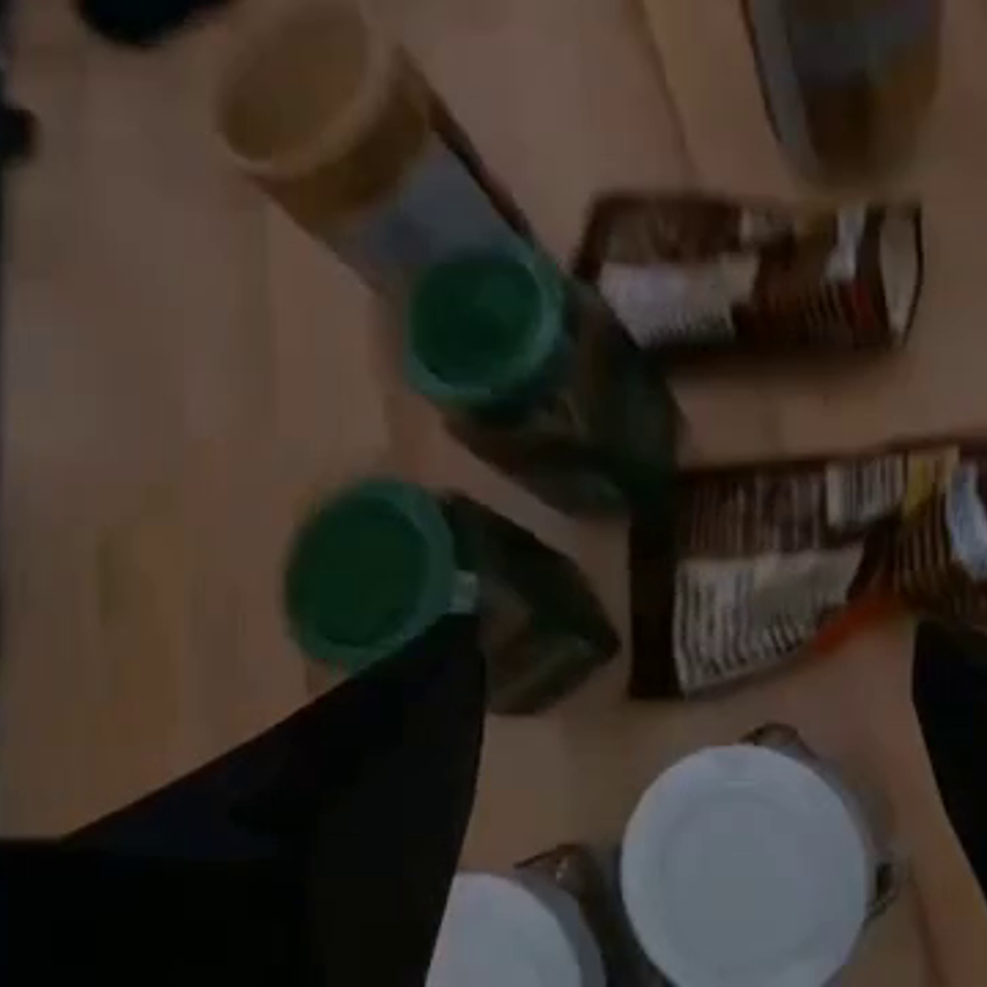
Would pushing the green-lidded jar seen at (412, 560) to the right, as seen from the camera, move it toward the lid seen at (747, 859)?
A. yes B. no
A
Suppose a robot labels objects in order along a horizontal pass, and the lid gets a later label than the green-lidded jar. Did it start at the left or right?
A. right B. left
B
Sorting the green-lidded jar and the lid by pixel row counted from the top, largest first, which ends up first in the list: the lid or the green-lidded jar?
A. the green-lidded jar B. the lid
B
